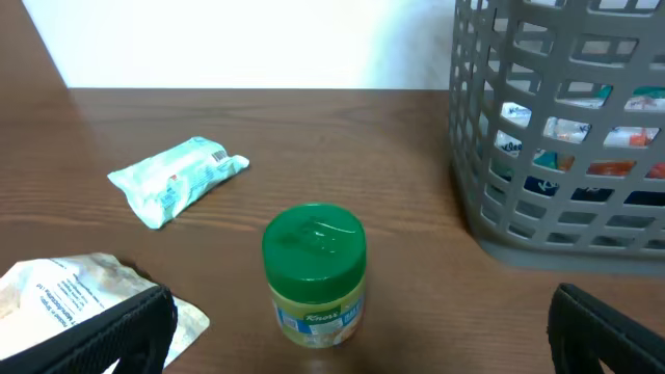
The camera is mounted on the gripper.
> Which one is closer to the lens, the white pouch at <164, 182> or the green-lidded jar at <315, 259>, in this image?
green-lidded jar
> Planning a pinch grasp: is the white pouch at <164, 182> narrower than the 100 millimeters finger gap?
Yes.
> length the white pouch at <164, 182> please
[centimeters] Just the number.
10.9
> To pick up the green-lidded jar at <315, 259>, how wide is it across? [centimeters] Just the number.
5.9
